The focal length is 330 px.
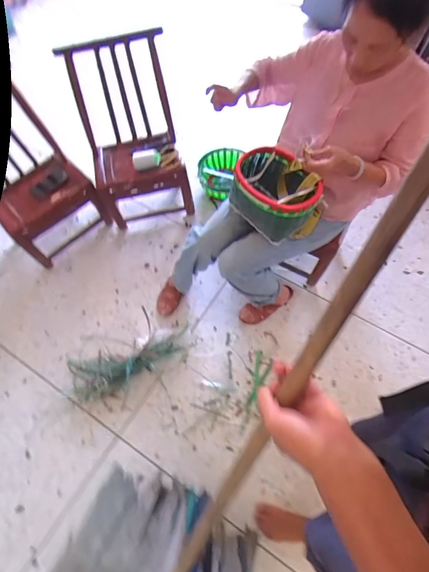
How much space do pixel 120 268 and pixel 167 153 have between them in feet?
1.820

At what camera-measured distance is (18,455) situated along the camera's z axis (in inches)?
47.09

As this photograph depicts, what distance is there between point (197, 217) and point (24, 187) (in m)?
0.803

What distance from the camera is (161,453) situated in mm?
1166

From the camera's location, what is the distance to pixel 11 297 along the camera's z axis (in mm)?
1513

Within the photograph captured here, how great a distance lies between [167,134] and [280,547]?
162.8 centimetres

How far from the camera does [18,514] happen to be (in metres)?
1.120

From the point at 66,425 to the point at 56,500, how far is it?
0.769 ft

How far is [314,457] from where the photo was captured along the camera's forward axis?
0.328m

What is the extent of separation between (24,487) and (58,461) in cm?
13.3

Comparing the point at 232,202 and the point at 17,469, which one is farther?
the point at 17,469

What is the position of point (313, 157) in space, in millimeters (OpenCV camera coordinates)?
(261, -339, 876)

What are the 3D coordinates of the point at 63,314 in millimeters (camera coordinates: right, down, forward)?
(-665, 124, 1456)

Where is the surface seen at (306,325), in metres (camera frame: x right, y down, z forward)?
(0.376, 0.161, 1.356)

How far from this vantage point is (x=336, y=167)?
864 mm

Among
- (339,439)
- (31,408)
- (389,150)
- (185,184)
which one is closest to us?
(339,439)

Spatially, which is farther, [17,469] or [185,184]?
[185,184]

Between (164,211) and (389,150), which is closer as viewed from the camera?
(389,150)

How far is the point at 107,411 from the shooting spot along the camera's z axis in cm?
123.7

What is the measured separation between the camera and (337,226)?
107.7 centimetres

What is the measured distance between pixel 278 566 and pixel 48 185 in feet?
5.912

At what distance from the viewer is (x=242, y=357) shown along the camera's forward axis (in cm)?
130.2

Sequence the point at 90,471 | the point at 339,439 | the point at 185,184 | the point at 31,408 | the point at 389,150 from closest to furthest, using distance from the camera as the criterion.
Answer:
1. the point at 339,439
2. the point at 389,150
3. the point at 90,471
4. the point at 31,408
5. the point at 185,184
